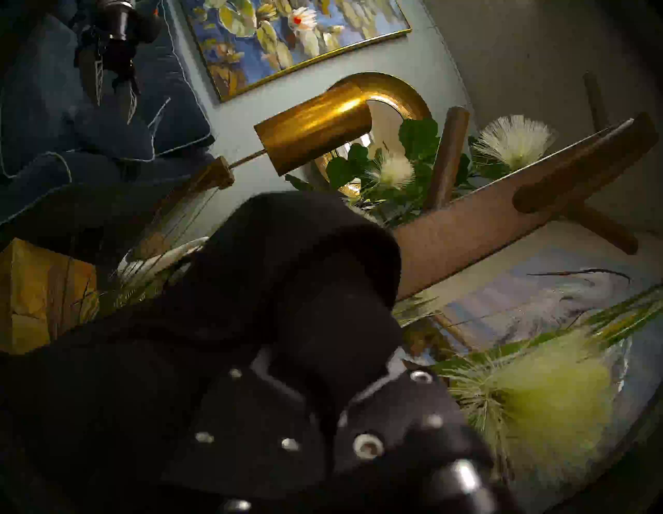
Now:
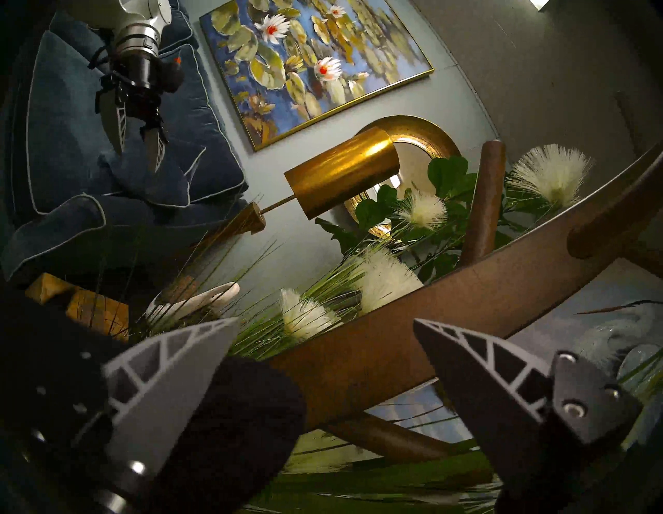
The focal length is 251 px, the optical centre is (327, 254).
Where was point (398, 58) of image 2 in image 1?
[376, 14]
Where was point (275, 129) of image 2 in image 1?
[244, 79]
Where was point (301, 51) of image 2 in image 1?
[274, 0]
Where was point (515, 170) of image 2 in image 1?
[481, 137]
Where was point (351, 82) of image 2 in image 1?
[326, 34]
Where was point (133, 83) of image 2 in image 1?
[111, 36]
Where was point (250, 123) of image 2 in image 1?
[217, 72]
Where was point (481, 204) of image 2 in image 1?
[442, 163]
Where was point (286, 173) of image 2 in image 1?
[256, 127]
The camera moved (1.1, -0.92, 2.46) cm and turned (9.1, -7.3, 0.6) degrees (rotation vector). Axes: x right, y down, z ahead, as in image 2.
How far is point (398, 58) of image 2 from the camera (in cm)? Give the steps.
In image 1: (376, 14)
Lens distortion: too large to triangulate
Depth ≈ 140.3 cm
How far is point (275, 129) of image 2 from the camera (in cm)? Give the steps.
In image 1: (244, 79)
Lens distortion: too large to triangulate
Depth ≈ 146.9 cm
